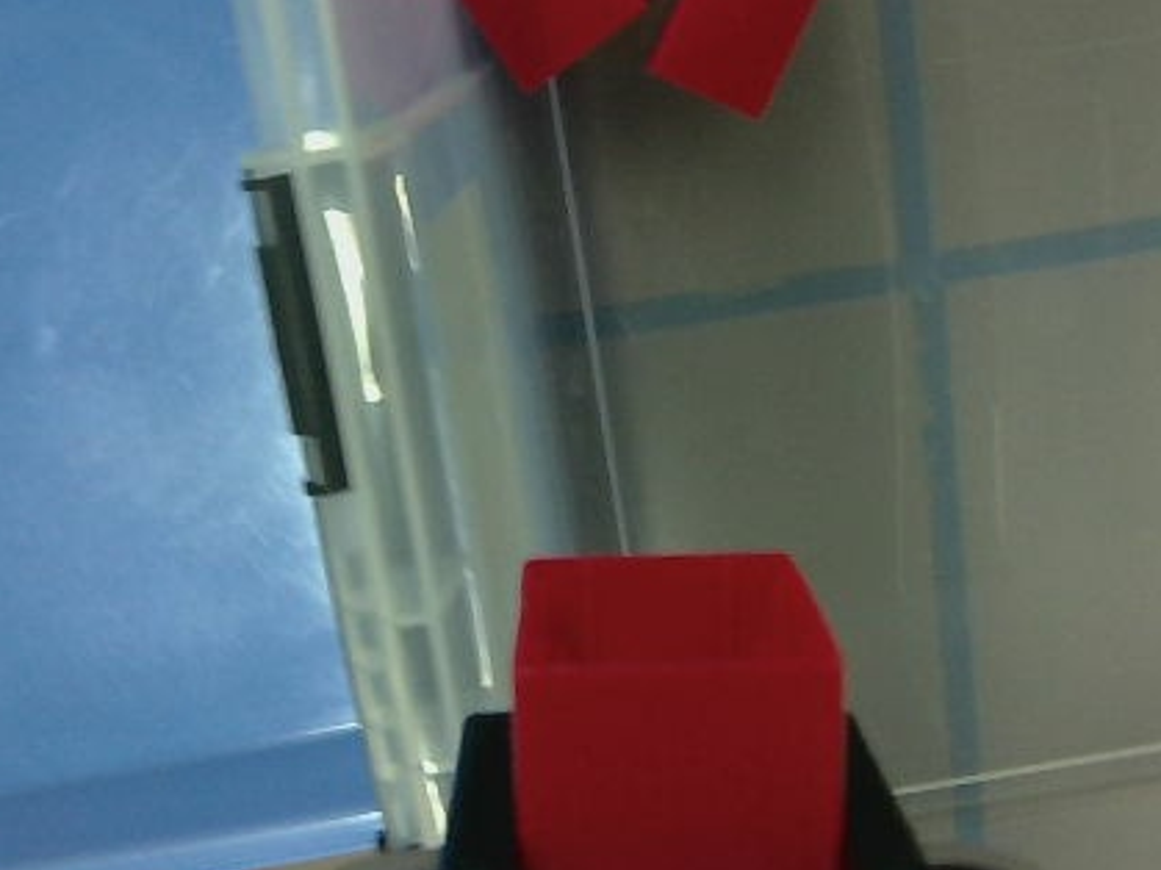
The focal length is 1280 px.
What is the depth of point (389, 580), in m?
0.207
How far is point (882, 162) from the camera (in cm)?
36.6
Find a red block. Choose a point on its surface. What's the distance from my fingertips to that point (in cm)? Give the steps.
Where the fingertips would meet: pixel (658, 790), depth ≈ 16.0 cm
Red block: pixel (677, 682), depth ≈ 12.2 cm
Forward = object depth - fingertip depth = 12.2 - 16.0 = -3.8 cm
Right of the fingertips ≈ -0.1 cm
Down from the fingertips ≈ -2.4 cm
Straight-line distance = √(forward² + right² + down²) = √((-3.8)² + (-0.1)² + (-2.4)²) = 4.5 cm
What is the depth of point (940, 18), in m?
0.357
